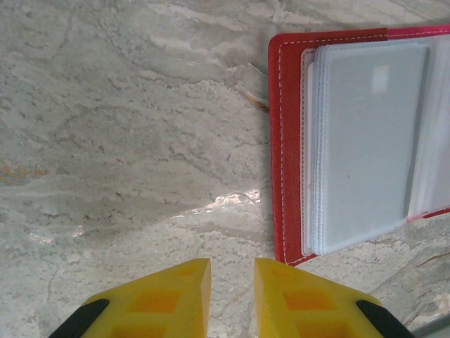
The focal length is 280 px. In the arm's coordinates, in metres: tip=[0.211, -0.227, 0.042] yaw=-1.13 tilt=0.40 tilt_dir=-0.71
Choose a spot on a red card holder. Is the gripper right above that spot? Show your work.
Red card holder: pixel (286, 47)
Going straight down, the gripper lands at: (206, 230)
Error right in the image ≈ 0.029 m
Error up in the image ≈ 0.074 m
Image right, in the arm's axes = (cos(yaw), sin(yaw)) = (cos(-1.13), sin(-1.13)) = (0.427, -0.904)
Image up, in the arm's axes = (-sin(yaw), cos(yaw)) = (0.904, 0.427)
Move = error right × image right + error up × image up = 0.029 × (0.427, -0.904) + 0.074 × (0.904, 0.427) = (0.079, 0.005) m
Target = tip + move = (0.211, -0.227) + (0.079, 0.005) = (0.290, -0.222) m
Length of the move = √(0.079² + 0.005²) = 0.079 m
Lined up (within 0.02 m)? 0.079 ≥ 0.02, so no
